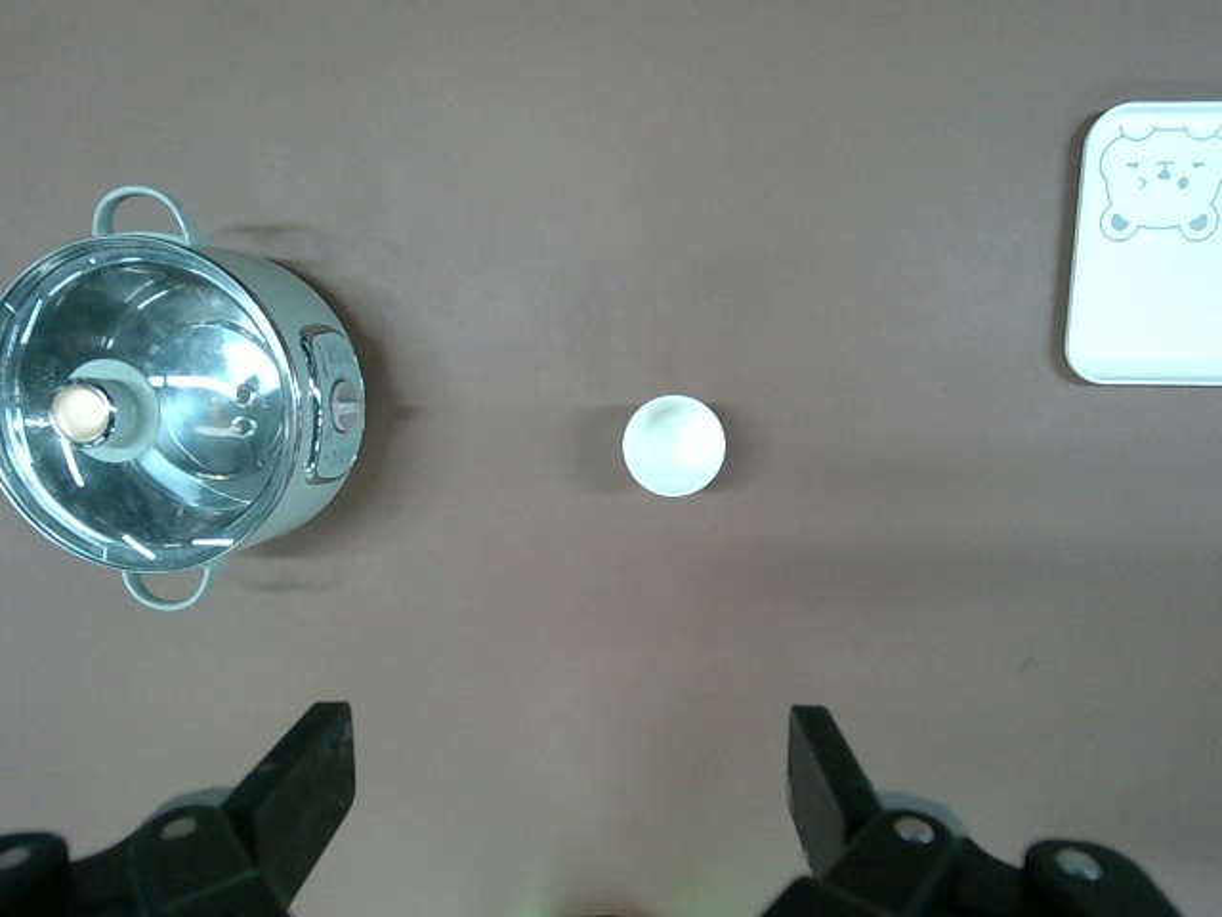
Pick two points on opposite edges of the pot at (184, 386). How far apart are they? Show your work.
Physical span ≈ 26.5 cm
Edges: (36, 527), (290, 273)
Apparent span = √((290 − 36)² + (527 − 273)²) = 359 px
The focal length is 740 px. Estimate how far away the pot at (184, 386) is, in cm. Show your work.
Depth = focal length × physical span ÷ apparent span = 740 × 26.5 ÷ 359 = 54.6 cm
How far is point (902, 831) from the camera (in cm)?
10.4
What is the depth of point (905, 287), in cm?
61.7
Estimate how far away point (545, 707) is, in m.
0.684
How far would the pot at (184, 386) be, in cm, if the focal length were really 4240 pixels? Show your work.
Depth = focal length × physical span ÷ apparent span = 4240 × 26.5 ÷ 359 = 313.0 cm
